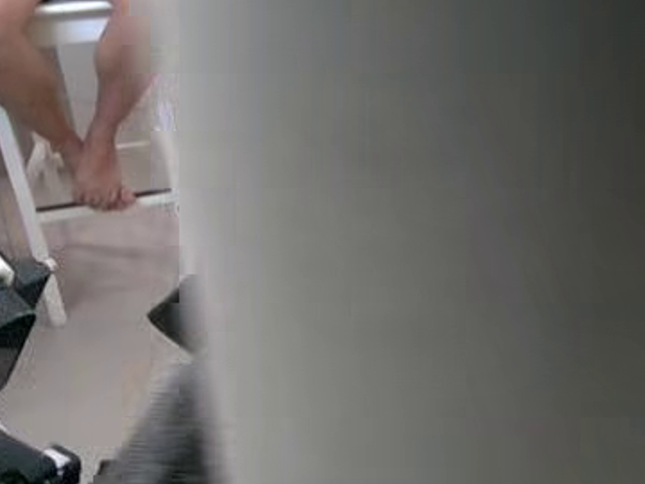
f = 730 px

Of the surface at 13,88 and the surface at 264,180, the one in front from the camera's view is the surface at 264,180.
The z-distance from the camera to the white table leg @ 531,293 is 5.2 cm.
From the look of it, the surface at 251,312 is 6.0 cm from the camera.
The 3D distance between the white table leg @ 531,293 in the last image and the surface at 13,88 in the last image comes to 117.3 cm.
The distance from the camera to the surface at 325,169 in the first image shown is 5.5 cm.
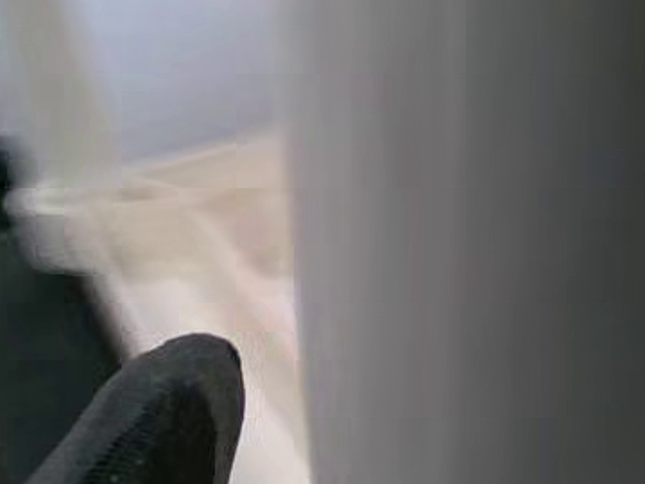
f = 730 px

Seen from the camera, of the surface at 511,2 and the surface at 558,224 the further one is the surface at 558,224.
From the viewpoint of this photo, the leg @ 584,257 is 8.3 cm away.
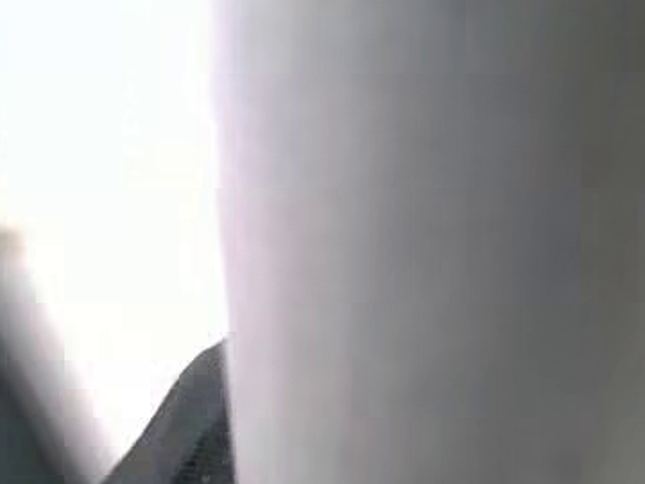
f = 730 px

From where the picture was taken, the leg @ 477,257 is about 4.7 cm away.
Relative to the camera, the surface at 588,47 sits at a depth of 4.1 cm.
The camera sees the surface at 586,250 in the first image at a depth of 5.0 cm.
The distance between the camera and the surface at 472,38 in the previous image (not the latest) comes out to 6.5 cm.
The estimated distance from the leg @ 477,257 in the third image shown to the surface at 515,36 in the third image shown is 1.4 cm.
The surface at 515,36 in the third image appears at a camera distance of 4.2 cm.
